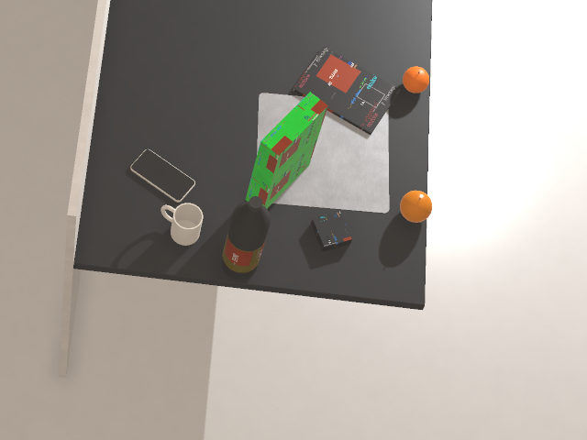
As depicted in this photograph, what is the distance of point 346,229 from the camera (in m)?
3.869

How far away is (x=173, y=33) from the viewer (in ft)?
13.403

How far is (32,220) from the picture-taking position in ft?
14.937

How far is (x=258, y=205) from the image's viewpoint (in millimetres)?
3538

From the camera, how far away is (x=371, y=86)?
408.8cm

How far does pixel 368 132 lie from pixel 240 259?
0.547m

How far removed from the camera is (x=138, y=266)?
377.2 cm

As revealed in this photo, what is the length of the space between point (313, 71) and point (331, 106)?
0.110m

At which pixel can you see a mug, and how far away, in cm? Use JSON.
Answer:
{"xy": [184, 223], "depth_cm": 383.7}

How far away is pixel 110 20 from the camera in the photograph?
407.5cm

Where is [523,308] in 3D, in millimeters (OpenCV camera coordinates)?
(665, 256, 4656)

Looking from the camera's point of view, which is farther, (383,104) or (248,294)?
(248,294)

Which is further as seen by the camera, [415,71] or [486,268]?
[486,268]

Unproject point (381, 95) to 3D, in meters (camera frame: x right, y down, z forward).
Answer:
(0.222, -0.315, 4.079)

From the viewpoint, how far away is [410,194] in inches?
153.30

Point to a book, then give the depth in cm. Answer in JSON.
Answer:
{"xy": [347, 90], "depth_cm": 407.2}

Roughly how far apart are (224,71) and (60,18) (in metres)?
1.007

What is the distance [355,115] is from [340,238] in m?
0.360

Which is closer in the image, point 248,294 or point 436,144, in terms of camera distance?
point 248,294
